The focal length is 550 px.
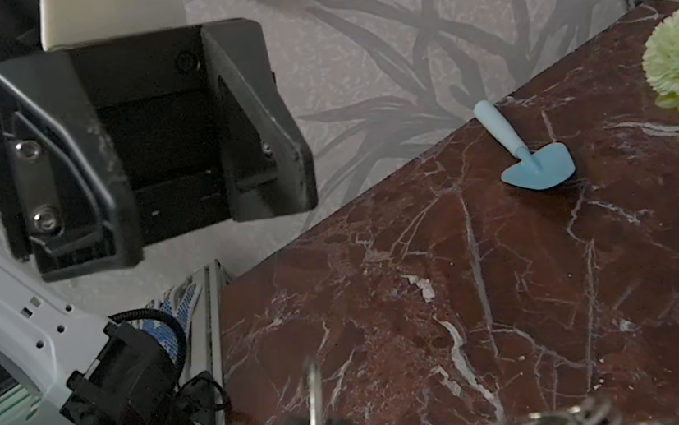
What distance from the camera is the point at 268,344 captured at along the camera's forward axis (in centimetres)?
64.1

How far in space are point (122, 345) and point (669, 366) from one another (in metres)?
0.423

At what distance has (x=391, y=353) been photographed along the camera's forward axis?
1.776 ft

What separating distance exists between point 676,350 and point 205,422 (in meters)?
0.415

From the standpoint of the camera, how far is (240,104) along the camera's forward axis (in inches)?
7.06

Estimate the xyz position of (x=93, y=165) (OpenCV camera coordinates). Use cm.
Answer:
(-5.8, -1.1, 12.6)

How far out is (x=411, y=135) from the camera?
839mm

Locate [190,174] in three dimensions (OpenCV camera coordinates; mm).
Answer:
(-54, -13, 196)

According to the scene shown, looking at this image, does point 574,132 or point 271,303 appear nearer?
point 574,132

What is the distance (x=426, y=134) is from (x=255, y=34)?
0.682 metres

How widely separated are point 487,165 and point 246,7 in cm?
36.1

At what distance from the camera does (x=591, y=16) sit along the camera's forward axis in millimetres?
828

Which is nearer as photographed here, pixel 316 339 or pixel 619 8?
pixel 316 339

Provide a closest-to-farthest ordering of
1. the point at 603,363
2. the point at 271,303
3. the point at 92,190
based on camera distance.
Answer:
the point at 92,190 → the point at 603,363 → the point at 271,303

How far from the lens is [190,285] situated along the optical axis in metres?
0.810

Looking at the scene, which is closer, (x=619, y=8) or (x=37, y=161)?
(x=37, y=161)

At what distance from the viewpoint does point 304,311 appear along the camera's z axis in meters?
0.651

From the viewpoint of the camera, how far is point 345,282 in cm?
64.8

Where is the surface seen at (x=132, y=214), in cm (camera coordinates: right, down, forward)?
(-4.6, 0.0, 12.0)

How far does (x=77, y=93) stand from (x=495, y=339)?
423mm

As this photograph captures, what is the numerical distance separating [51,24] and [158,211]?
0.221 feet

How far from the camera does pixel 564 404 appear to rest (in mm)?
427

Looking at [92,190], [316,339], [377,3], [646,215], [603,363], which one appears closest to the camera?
[92,190]
